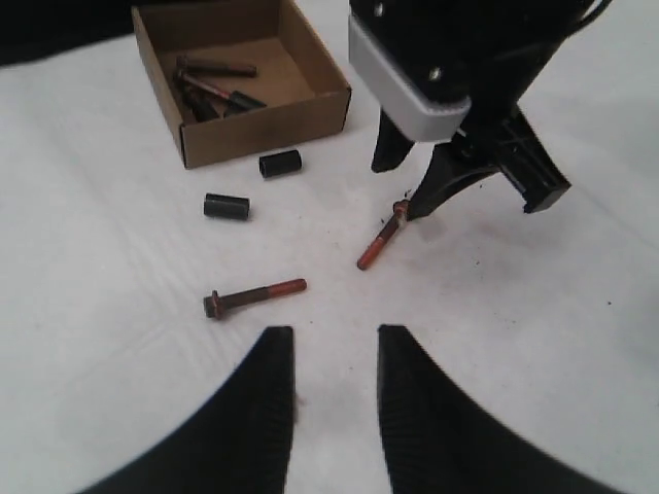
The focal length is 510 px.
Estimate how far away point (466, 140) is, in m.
0.263
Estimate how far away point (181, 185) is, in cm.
41.8
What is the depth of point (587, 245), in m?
0.439
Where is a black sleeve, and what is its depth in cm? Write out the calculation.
Location: (228, 206)
Edges: (204, 204), (249, 210)
Span in pixels = sqrt((249 - 204)^2 + (210 - 204)^2) = 45 px
Physical span: about 3.5 cm
Depth = focal length * physical span / span in pixels = 510 * 3.5 / 45 = 39.7 cm
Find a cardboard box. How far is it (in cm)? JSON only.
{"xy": [263, 128], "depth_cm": 42.6}
